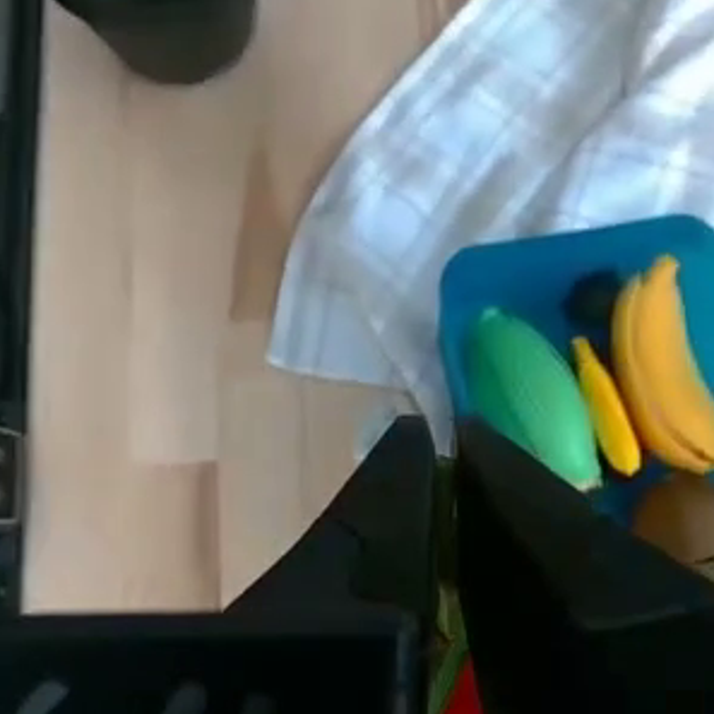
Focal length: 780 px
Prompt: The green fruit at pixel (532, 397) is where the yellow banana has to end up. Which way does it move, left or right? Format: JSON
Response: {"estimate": "left"}

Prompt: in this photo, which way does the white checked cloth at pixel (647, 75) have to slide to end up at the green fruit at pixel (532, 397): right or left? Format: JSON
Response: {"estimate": "left"}

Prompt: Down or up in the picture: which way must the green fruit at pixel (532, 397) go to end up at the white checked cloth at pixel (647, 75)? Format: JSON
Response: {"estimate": "up"}

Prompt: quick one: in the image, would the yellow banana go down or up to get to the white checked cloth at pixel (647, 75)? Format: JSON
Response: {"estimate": "up"}

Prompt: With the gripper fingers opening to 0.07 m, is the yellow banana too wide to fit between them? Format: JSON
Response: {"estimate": false}

